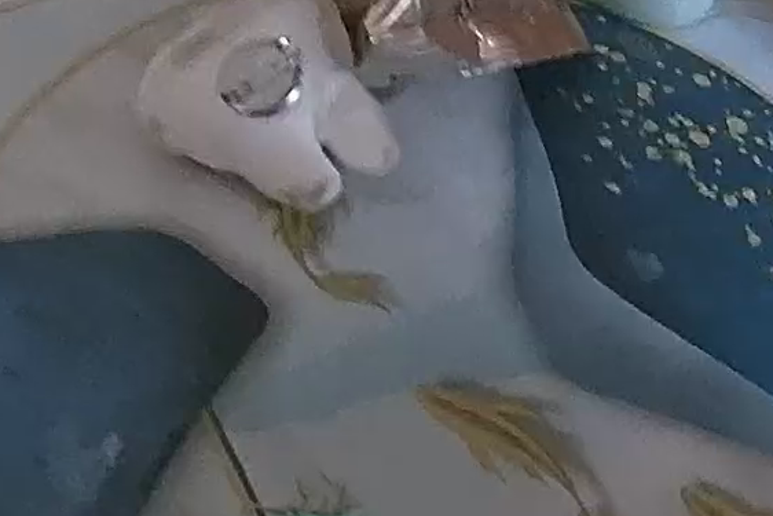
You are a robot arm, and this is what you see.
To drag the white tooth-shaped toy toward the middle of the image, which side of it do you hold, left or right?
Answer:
Right.
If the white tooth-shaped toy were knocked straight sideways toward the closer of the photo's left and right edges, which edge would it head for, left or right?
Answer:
Left.
